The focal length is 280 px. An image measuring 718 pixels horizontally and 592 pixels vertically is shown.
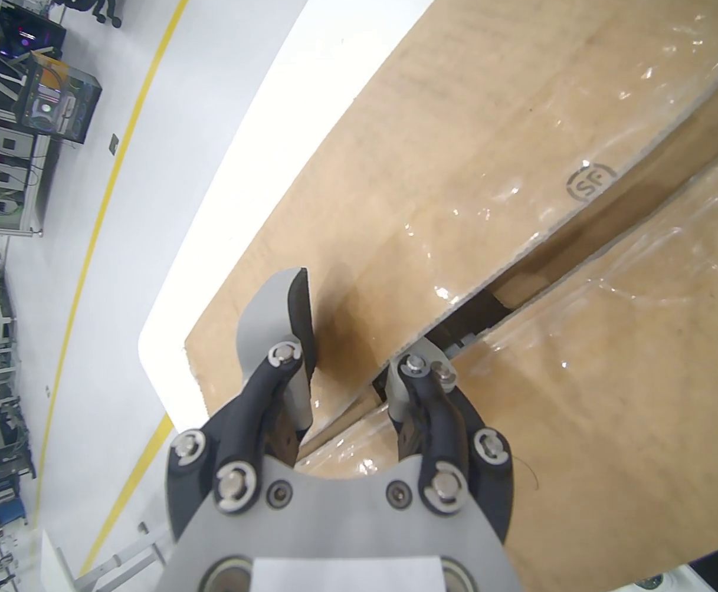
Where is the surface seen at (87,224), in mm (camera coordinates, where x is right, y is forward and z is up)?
(-2047, 1913, 537)

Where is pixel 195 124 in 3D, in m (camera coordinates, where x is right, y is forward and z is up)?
(-0.825, 1.335, 0.868)

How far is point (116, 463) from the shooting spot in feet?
6.368

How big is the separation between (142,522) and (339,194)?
284.5 centimetres

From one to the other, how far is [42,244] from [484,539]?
392.6 cm

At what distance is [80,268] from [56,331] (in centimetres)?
89.1

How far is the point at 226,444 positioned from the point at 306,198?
0.431ft

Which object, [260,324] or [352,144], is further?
[352,144]

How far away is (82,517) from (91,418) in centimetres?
137.8

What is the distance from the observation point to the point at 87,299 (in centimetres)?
198.4

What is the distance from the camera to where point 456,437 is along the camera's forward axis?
7.3cm

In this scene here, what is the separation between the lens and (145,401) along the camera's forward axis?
1.677m

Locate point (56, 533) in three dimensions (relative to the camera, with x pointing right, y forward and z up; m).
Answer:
(-3.942, 2.993, -3.130)

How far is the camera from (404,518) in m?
0.055

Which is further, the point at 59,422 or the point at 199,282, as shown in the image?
the point at 59,422

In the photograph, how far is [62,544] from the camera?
293.5 centimetres

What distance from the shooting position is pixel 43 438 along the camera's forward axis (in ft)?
9.218

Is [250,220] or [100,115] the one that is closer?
[250,220]

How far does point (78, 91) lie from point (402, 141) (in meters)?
2.846

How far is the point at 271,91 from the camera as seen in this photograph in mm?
358

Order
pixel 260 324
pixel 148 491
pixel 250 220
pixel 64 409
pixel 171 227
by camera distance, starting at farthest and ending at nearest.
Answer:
pixel 64 409 → pixel 148 491 → pixel 171 227 → pixel 250 220 → pixel 260 324

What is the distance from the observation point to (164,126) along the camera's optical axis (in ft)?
4.740

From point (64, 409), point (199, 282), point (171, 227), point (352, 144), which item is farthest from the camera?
point (64, 409)
